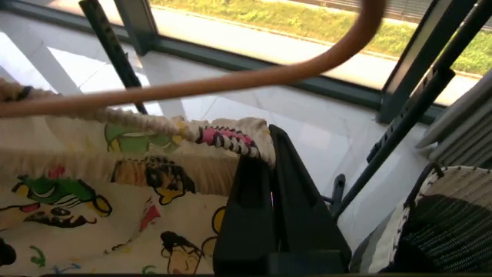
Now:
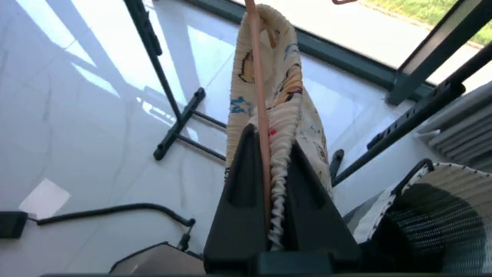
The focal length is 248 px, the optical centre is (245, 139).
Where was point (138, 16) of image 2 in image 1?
[119, 55]
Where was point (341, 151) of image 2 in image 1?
[342, 175]
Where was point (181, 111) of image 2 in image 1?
hidden
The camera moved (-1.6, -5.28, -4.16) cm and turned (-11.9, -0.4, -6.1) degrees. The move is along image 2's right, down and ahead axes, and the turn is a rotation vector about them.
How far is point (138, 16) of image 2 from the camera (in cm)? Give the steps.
Match in image 1: (119, 55)
Lens distortion: small
Corrected for the turn = (119, 55) rotated by (11.9, 0.4, 6.1) degrees = (121, -22)
Parallax in y = -22 - 16 = -38 px
Pixels from centre = -22 - 139 = -161 px
Depth = (focal length * move down - pixels from centre * move ahead) / parallax = (248 * (-5.28) - (-161) * (-4.16)) / (-38) = (-1309.44 - 669.76) / (-38) = -1979.2 / (-38) = 52.1 cm
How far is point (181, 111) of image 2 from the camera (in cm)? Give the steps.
Match in image 1: hidden, so can't triangulate
Estimated depth ≈ 94.1 cm
